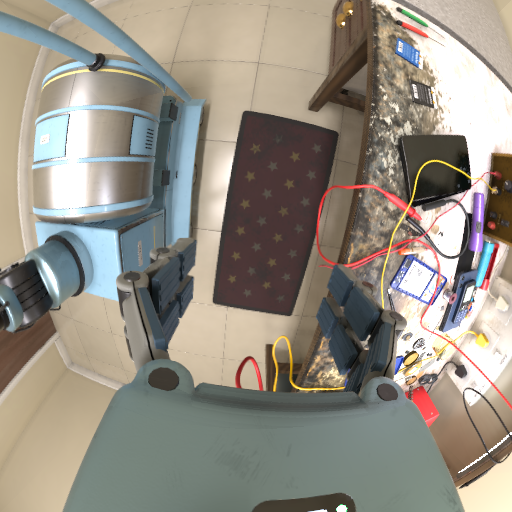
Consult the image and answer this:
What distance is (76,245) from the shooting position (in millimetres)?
466

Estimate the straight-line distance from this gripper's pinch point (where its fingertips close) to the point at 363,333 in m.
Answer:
0.072

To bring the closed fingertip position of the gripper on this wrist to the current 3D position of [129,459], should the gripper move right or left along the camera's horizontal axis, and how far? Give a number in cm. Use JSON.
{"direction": "left", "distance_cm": 2.6}

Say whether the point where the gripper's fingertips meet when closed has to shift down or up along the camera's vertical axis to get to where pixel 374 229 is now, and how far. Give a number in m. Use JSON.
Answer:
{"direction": "up", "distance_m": 0.066}

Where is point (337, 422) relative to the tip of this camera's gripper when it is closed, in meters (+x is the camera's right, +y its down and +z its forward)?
(0.015, 0.016, -0.109)

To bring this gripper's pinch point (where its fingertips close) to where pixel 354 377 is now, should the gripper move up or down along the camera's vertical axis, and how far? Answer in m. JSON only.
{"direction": "down", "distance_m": 0.038}

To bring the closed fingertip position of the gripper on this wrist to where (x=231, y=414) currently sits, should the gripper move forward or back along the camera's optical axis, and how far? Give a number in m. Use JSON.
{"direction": "back", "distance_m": 0.109}

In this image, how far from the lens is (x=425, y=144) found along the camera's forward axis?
251 mm

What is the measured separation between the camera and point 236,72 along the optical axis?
0.817 metres

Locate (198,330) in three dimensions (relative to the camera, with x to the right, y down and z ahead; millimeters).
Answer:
(-372, 482, 1338)

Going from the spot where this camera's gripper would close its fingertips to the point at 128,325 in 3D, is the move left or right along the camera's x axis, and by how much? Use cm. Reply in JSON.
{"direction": "left", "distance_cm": 4.9}

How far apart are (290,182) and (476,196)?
0.823 meters

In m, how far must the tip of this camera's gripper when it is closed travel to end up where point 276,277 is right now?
1.050

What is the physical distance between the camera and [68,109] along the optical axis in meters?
0.301

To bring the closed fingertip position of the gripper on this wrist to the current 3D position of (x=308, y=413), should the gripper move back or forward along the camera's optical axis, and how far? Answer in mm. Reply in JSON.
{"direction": "back", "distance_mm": 106}

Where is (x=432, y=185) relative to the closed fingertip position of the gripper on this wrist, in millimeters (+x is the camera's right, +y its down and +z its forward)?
(293, -141, 126)

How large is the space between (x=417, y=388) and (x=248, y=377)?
126.8 cm

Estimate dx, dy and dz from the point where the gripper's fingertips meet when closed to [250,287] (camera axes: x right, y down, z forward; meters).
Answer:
(-0.034, 0.152, 1.064)

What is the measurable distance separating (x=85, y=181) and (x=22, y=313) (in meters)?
0.349

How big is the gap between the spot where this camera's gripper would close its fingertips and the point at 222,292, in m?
1.111
